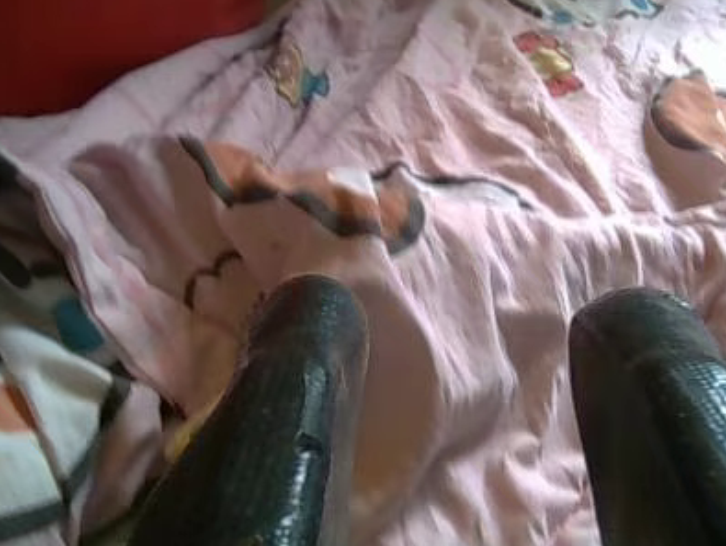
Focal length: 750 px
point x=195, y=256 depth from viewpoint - 379 mm
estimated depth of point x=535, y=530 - 325 mm
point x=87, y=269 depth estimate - 335 mm
